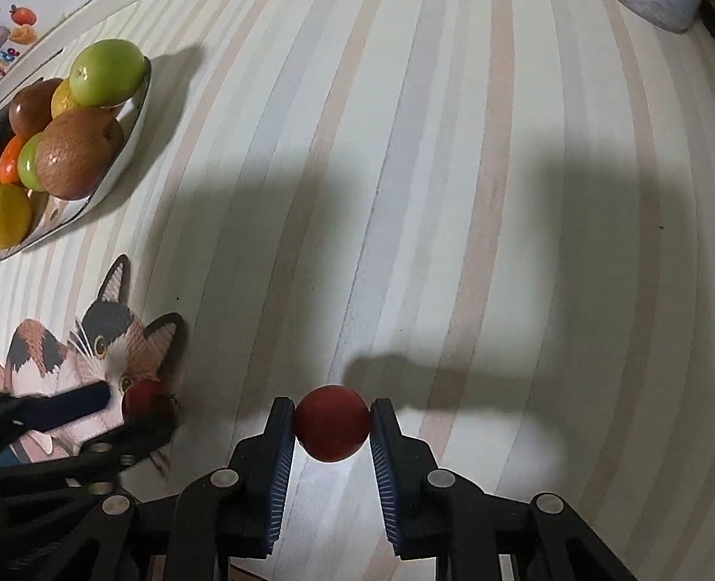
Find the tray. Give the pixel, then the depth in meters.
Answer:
(122, 168), 0.190 meters

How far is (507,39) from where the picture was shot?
0.525 ft

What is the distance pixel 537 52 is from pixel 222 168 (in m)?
0.19

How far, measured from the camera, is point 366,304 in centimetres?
15.7

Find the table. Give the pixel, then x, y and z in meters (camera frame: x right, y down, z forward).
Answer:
(452, 210), at (0.042, -0.035, 0.154)

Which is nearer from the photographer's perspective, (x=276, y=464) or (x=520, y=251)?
(x=276, y=464)

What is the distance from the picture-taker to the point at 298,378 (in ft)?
0.52

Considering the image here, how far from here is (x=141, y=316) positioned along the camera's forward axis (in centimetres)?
18.9

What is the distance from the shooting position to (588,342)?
0.427ft

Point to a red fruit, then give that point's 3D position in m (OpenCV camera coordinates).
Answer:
[334,423], at (-0.007, 0.042, 0.111)

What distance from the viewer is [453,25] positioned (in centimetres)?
17.0

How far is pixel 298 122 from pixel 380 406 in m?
0.15

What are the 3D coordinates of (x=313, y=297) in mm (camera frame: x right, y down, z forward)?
(-20, 3, 163)

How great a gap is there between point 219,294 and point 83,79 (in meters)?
0.17

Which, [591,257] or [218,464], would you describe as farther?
[218,464]

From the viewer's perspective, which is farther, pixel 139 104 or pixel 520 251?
pixel 139 104

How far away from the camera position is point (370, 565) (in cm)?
13.5

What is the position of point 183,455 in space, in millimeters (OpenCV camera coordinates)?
(-94, 90, 168)

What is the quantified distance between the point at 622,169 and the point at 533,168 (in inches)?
1.95

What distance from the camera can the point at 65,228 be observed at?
0.23 metres
